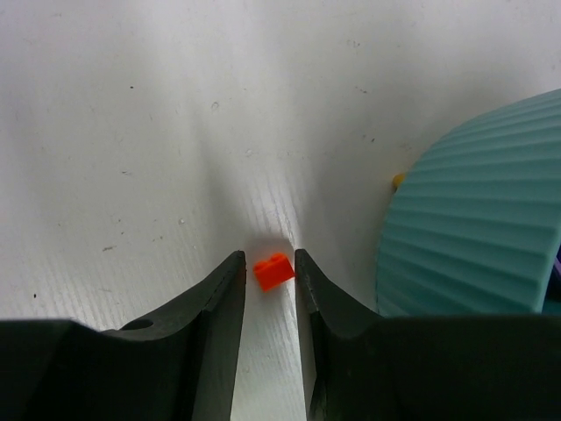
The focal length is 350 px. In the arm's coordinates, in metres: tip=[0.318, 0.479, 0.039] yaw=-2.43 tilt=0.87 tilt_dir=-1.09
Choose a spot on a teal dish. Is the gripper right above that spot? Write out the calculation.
Teal dish: pixel (470, 241)
Where the gripper would land: (268, 256)
Error right in the picture ≈ 0.040 m
Error up in the picture ≈ 0.013 m
Picture right, in the arm's axes = (cos(yaw), sin(yaw)) = (cos(-2.43), sin(-2.43)) = (-0.757, -0.653)
Picture up, in the arm's axes = (-sin(yaw), cos(yaw)) = (0.653, -0.757)
Move = error right × picture right + error up × picture up = 0.040 × (-0.757, -0.653) + 0.013 × (0.653, -0.757) = (-0.022, -0.036) m
New position = tip + move = (0.318, 0.479) + (-0.022, -0.036) = (0.296, 0.443) m
Length of the move = √((-0.022)² + (-0.036)²) = 0.042 m
Lined up (within 0.02 m)? 0.042 ≥ 0.02, so no
